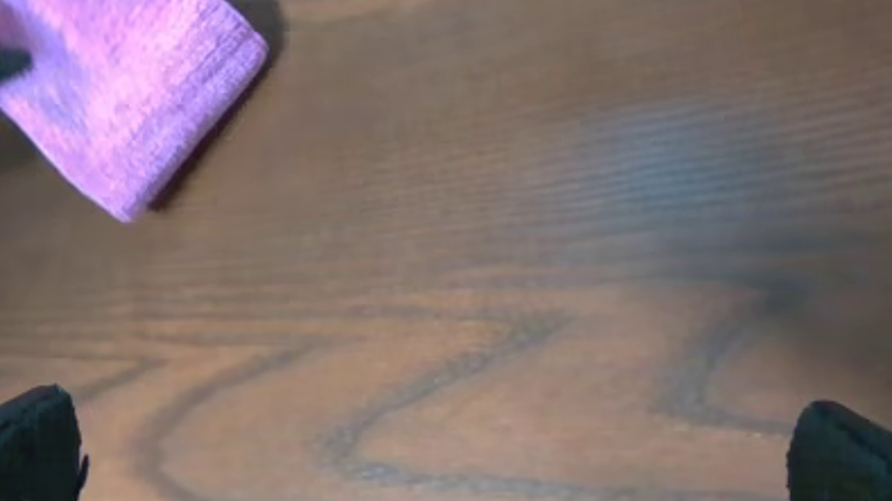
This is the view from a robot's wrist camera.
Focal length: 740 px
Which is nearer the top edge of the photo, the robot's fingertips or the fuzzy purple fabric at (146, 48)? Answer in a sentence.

The fuzzy purple fabric at (146, 48) is nearer the top of the photo than the robot's fingertips.

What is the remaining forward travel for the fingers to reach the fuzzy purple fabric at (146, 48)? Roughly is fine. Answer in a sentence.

Measured along the approach axis, the fingertips are short of the fuzzy purple fabric at (146, 48) by 31 cm.

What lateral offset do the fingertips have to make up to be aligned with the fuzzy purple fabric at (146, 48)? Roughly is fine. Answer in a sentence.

The arm's lateral step to align the jaws with the fuzzy purple fabric at (146, 48) is 15 cm to the left.

